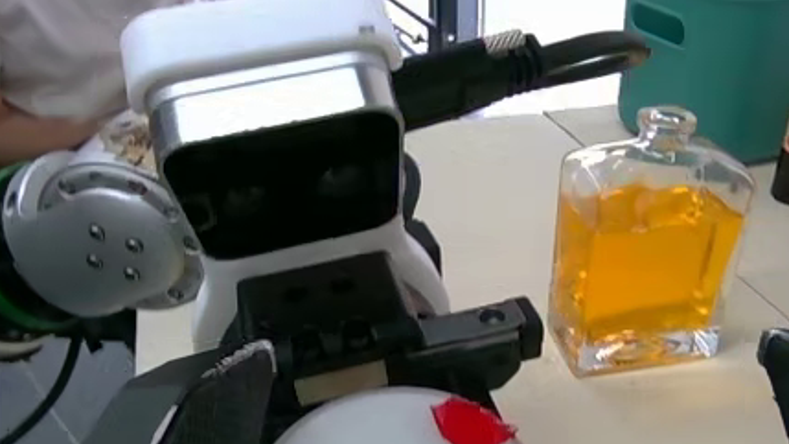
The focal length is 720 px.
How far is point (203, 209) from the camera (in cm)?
11.9
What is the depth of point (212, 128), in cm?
10.8
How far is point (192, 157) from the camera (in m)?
0.110
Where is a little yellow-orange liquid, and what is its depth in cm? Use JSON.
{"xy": [644, 253], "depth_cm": 36.9}
